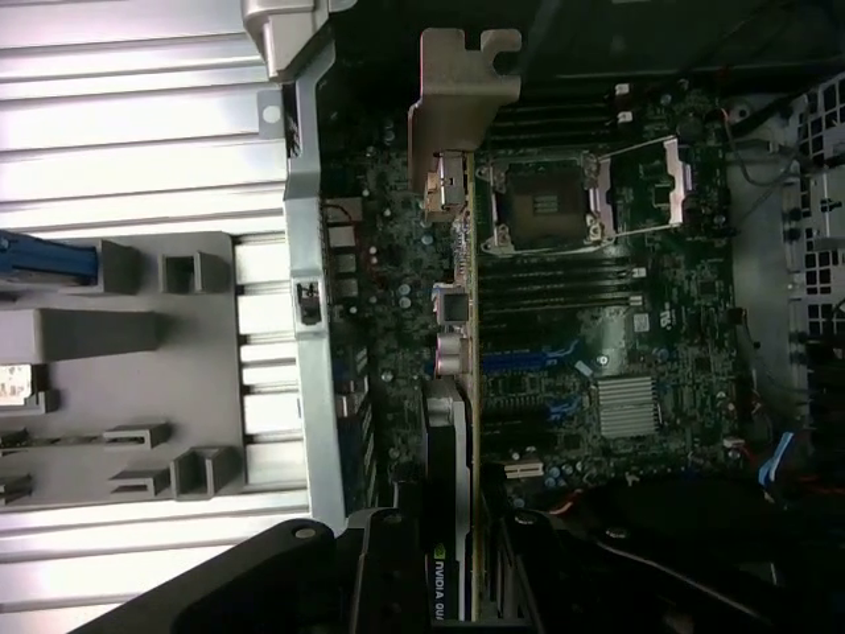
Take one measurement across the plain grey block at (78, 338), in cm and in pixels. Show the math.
Real size ≈ 2.8 cm
Opposite edges: (78, 311), (78, 358)
Size in the image = 358 − 311 = 47 px
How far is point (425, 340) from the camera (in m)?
0.395
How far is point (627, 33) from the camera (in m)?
0.329
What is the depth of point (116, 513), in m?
0.415
